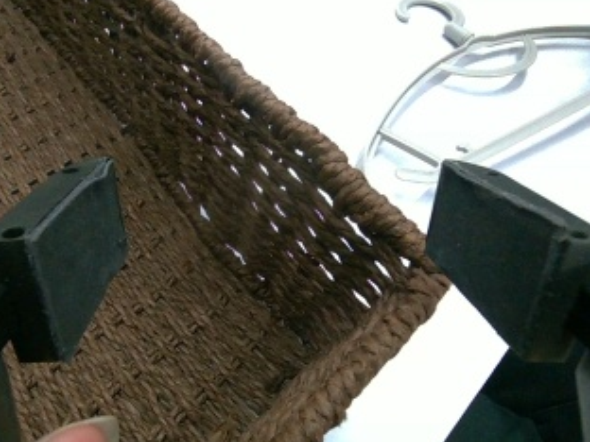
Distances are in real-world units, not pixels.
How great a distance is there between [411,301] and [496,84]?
33.6 cm

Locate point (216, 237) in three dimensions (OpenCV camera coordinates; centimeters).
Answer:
(-4.4, 0.9, 22.4)

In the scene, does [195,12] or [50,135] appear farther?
[195,12]

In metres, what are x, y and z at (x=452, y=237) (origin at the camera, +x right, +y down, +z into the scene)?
(0.035, 0.004, 0.096)

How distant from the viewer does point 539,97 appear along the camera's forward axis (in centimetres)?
37.9

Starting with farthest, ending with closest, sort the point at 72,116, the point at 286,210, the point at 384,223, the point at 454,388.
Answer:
the point at 72,116
the point at 454,388
the point at 286,210
the point at 384,223

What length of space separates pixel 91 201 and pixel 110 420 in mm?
128

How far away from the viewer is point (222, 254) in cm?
22.4

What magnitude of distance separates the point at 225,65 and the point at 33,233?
9.7 centimetres

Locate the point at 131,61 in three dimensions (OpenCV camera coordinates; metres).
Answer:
(-0.081, -0.079, 0.194)

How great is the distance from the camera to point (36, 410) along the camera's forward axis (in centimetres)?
16.6

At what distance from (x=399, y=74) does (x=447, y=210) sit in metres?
0.287

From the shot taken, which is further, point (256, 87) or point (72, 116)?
point (72, 116)

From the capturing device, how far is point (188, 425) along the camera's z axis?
179 mm

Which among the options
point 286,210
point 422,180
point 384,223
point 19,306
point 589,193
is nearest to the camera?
point 19,306

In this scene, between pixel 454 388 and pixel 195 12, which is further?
pixel 195 12

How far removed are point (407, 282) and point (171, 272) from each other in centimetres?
13.8

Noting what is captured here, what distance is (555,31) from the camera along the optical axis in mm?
423

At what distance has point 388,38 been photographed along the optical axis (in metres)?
0.377

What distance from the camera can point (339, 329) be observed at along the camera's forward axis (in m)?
0.173

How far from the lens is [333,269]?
0.154m

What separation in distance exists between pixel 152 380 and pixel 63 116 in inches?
7.01

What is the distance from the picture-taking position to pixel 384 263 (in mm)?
128
